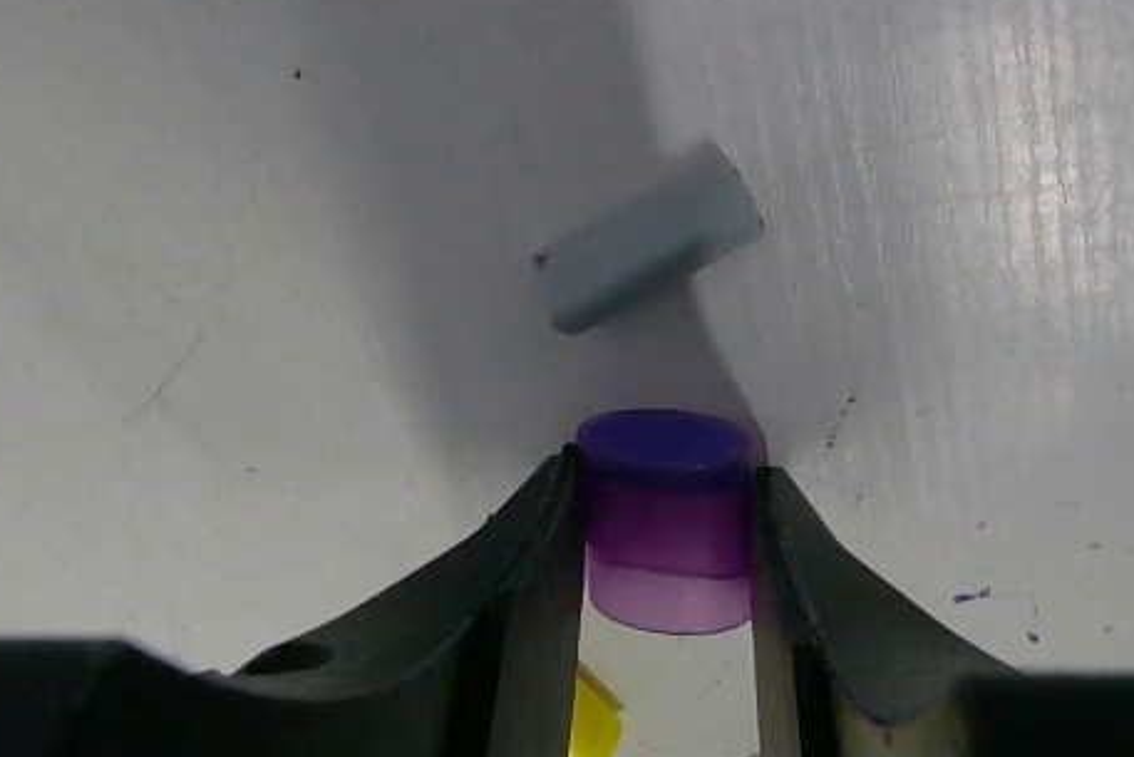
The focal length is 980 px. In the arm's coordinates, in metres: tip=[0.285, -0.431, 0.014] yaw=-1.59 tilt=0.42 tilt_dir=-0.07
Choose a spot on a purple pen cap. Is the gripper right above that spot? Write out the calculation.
Purple pen cap: pixel (671, 529)
Where the gripper would land: (675, 484)
Offset right in the picture ≈ 0.000 m
Offset up in the picture ≈ 0.001 m
Picture right, in the arm's axes = (cos(yaw), sin(yaw)) = (cos(-1.59), sin(-1.59)) = (-0.019, -1.000)
Picture up, in the arm's axes = (-sin(yaw), cos(yaw)) = (1.000, -0.019)
Move = offset right × picture right + offset up × picture up = 0.000 × (-0.019, -1.000) + 0.001 × (1.000, -0.019) = (0.001, 0.000) m
Target = tip + move = (0.285, -0.431) + (0.001, 0.000) = (0.286, -0.431) m
Distance to move = √(0.001² + 0.000²) = 0.001 m
Lined up (within 0.02 m)? 0.001 < 0.02, so yes
